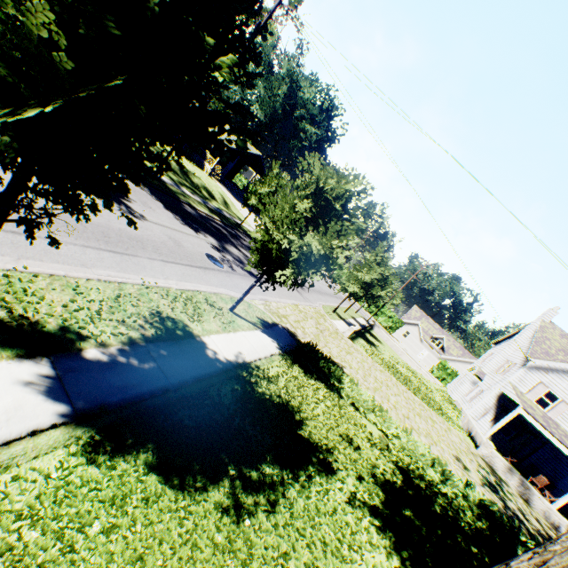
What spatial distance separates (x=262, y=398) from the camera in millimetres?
7355

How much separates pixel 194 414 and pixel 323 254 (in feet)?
18.3

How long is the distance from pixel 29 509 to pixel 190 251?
1031 centimetres

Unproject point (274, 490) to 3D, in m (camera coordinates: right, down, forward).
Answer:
(-0.17, 3.75, 5.16)

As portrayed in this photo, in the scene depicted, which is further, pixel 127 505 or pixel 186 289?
pixel 186 289

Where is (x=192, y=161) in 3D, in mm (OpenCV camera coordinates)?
(-11563, -15473, 35750)

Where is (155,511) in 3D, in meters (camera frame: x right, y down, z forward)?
(-1.65, 2.93, 3.65)

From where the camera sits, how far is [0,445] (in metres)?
3.16

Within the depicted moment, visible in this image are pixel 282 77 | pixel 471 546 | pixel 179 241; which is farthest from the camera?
pixel 282 77

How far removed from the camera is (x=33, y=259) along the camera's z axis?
5.75 meters

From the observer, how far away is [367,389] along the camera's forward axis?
14.0 metres

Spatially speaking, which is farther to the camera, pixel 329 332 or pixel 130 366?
pixel 329 332

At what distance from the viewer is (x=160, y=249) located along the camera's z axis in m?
10.4

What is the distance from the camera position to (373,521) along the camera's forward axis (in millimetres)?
5926

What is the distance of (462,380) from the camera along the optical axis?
28.7 metres

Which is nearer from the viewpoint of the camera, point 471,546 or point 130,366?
point 130,366

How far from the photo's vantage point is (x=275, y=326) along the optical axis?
1244cm

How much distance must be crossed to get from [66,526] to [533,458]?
30.8 m

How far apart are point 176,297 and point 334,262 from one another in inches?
192

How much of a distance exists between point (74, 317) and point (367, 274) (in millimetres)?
21646

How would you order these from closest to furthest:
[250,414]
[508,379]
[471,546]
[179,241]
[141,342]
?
[141,342] → [250,414] → [471,546] → [179,241] → [508,379]

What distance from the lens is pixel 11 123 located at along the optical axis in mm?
2426

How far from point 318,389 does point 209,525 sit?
6.63 metres
